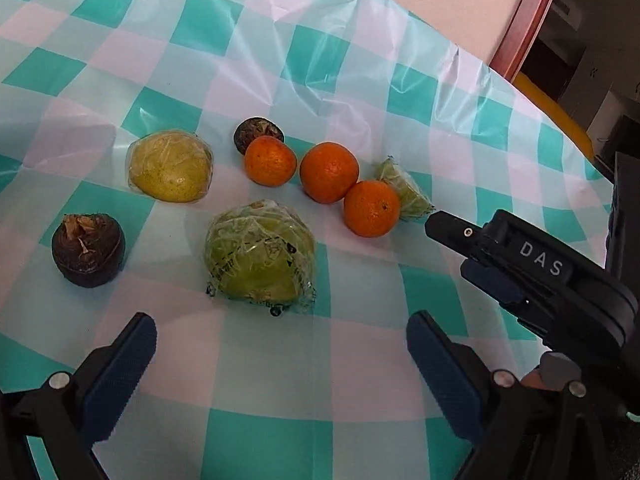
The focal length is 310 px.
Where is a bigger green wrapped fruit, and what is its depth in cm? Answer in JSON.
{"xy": [261, 253], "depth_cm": 13.6}
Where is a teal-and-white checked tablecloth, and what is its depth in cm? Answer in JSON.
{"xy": [264, 464], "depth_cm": 9.9}
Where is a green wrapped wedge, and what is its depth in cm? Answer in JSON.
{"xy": [403, 188], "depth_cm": 21.6}
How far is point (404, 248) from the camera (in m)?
0.23
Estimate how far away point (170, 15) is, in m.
0.22
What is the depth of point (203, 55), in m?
0.24
